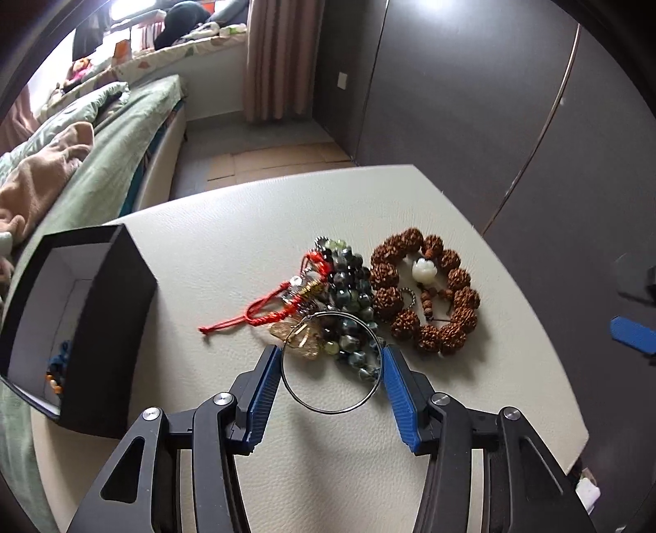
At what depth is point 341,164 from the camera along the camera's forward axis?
43.09 inches

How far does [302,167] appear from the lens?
1.048 metres

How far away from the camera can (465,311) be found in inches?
5.84

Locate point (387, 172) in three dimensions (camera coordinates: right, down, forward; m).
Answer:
(0.064, -0.126, 0.257)

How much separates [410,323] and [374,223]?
0.102 m

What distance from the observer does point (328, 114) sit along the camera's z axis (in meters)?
1.209

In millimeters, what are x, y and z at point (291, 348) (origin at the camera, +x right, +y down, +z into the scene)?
(-22, 36, 141)

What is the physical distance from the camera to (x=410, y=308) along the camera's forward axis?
0.541ft

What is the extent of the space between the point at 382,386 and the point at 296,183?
0.635ft

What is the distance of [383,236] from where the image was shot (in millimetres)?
200

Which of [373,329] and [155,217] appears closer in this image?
[373,329]

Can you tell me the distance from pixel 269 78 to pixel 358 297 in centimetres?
151.3

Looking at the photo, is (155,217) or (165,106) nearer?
(155,217)

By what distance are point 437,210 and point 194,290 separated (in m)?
0.226

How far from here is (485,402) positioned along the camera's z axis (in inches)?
5.07

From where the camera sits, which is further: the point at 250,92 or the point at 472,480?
the point at 250,92

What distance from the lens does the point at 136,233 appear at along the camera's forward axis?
0.176 meters
